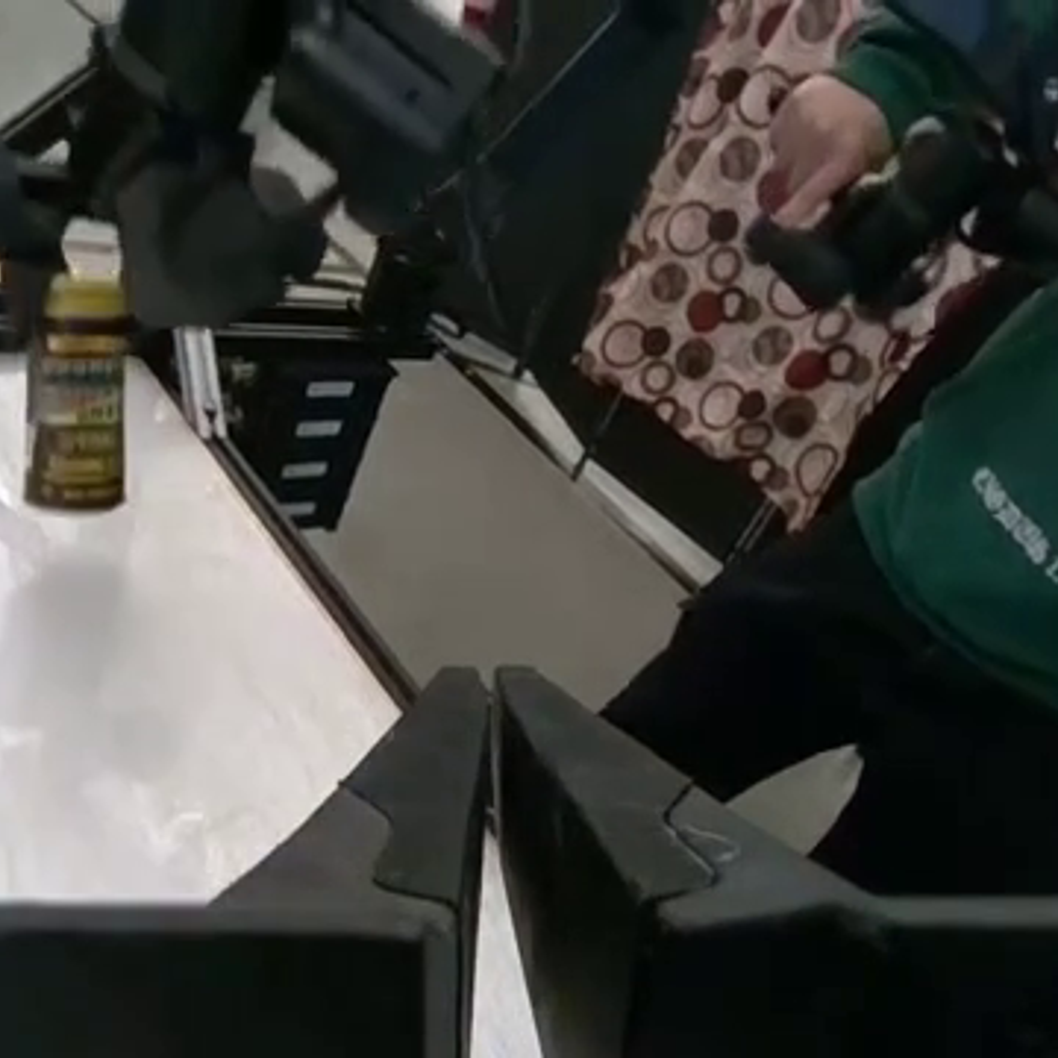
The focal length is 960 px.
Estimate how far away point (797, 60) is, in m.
1.962
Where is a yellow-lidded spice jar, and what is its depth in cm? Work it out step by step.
Pixel: (74, 389)
Endpoints: (74, 510), (79, 278)
Span in pixels = sqrt((79 - 74)^2 + (510 - 278)^2) = 232 px
Real span ≈ 10.9 cm
Distance from the camera = focal length * real span / span in pixels = 960 * 10.9 / 232 = 45.1 cm
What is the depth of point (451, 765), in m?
0.078
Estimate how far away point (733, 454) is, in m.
2.287
